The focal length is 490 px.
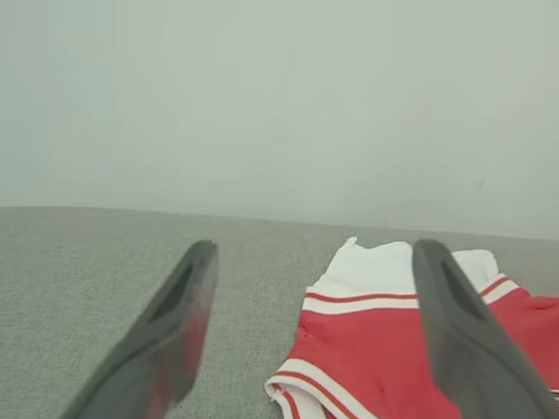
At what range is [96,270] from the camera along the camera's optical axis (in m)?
0.38

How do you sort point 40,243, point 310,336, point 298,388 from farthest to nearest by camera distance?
point 40,243 → point 310,336 → point 298,388

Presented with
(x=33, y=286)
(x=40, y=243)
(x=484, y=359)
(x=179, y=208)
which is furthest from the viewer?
(x=179, y=208)

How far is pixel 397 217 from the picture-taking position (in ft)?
2.18

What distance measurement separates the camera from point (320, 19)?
1.850 ft

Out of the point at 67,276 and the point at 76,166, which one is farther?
the point at 76,166

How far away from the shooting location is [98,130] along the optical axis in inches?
24.46

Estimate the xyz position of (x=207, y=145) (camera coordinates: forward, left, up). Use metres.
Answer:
(0.627, 0.091, 0.081)

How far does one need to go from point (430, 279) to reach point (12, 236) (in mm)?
433

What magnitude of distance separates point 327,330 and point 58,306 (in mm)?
181

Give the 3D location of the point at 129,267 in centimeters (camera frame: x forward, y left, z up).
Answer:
(38.7, 11.6, -4.5)

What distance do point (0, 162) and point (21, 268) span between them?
316 mm

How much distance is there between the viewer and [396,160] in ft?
2.07

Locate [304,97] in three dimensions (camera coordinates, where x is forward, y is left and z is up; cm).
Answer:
(60.1, -3.0, 13.7)

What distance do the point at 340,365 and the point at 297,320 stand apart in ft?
0.19

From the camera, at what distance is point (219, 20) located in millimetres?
566

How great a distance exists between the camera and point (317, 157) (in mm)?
632

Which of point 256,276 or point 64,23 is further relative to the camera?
point 64,23

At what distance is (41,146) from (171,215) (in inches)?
9.93

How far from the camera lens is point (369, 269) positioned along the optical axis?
1.269 ft

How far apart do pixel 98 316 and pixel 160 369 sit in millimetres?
272

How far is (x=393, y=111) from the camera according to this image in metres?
0.61

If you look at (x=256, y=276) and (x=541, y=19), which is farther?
(x=541, y=19)
